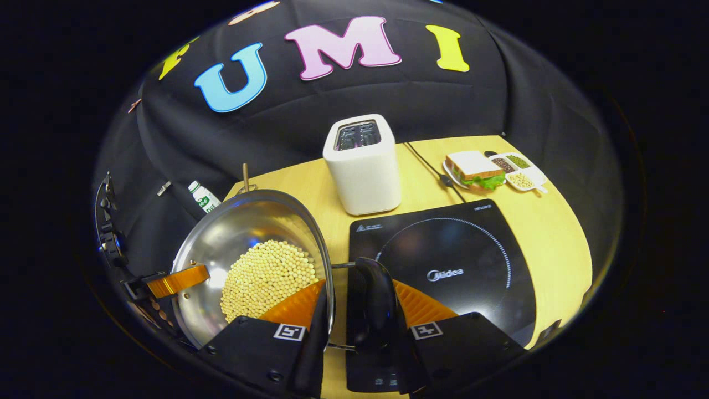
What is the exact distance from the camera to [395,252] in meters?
0.25

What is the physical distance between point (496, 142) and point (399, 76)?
17.39 inches

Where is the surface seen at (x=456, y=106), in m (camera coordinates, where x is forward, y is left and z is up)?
(0.562, -0.430, 0.469)

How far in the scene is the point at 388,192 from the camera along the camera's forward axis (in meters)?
0.34

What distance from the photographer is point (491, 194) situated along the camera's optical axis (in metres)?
0.32

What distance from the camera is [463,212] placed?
0.26 metres

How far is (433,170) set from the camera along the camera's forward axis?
1.378 ft

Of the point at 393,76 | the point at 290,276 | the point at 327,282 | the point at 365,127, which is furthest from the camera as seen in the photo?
the point at 393,76

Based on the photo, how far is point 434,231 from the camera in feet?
0.84

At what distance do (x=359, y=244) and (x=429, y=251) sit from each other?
0.365ft

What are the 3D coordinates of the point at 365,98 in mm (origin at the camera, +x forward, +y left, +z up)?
(548, -36, 437)

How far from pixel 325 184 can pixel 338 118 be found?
31.9 centimetres

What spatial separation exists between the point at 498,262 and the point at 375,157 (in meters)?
0.26

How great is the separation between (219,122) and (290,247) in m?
0.74

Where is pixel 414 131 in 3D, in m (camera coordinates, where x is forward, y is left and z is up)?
(0.660, -0.243, 0.343)

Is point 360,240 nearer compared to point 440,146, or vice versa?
point 360,240

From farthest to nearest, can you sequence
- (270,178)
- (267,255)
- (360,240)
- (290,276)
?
(270,178) → (360,240) → (267,255) → (290,276)

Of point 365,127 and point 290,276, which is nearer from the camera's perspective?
point 290,276

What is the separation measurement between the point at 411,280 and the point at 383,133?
28.0cm

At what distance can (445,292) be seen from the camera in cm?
18.1

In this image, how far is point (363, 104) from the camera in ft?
1.86

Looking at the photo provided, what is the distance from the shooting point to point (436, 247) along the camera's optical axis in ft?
0.77

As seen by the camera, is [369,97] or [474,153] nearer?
[474,153]
